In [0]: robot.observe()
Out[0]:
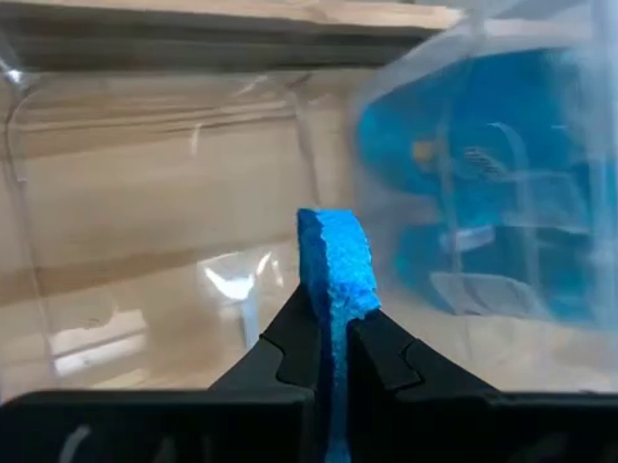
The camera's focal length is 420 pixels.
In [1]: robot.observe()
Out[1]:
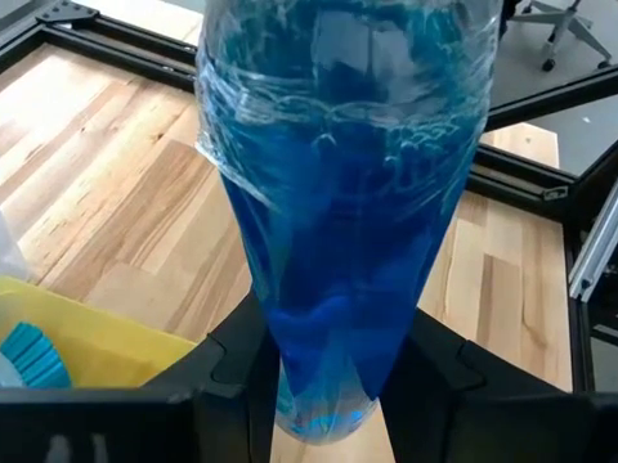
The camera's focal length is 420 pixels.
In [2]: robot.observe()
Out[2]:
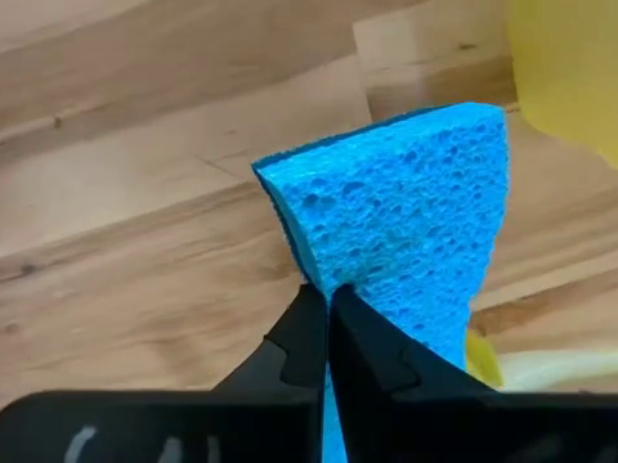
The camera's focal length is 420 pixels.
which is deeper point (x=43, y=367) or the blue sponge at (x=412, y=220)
point (x=43, y=367)
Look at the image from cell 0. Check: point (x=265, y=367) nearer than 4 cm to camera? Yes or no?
no
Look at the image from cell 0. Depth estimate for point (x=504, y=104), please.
about 17.0 cm
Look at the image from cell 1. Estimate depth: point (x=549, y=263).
about 49.3 cm
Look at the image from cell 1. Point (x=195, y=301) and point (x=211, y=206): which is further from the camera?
point (x=211, y=206)
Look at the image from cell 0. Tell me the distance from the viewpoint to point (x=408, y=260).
about 25.0 cm
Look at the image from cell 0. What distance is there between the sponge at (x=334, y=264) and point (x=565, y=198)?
about 11.2 cm
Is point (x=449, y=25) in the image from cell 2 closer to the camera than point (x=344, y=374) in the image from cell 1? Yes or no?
no
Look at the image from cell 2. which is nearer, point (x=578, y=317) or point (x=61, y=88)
point (x=61, y=88)
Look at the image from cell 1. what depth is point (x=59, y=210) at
about 41.4 cm
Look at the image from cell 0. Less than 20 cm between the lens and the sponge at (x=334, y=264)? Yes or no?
yes
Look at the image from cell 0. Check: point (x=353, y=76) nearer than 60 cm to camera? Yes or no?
yes
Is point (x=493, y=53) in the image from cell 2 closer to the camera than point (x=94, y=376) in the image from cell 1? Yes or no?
yes
